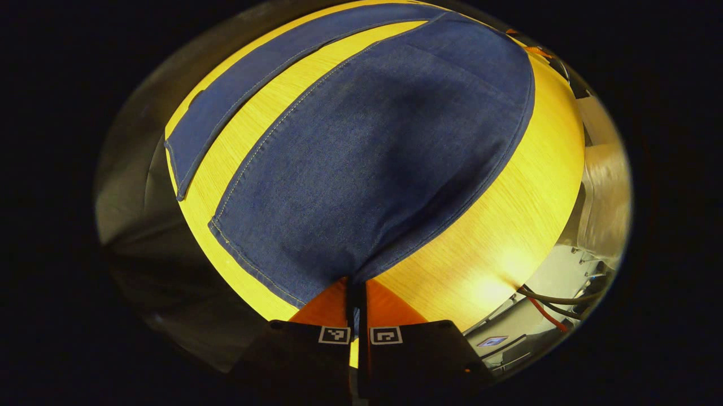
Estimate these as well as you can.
From the viewpoint of this photo, the yellow wooden table at pixel 508,226 is 4.5 inches away.
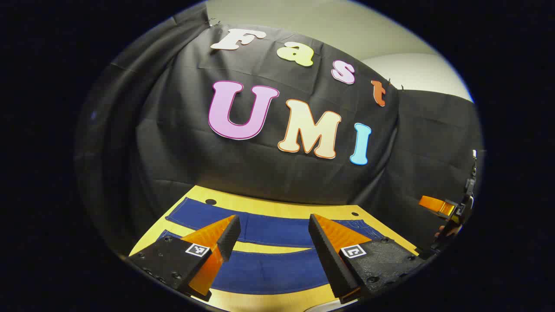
From the viewpoint of this photo, the yellow wooden table at pixel 277,207 is 25.9 inches away.
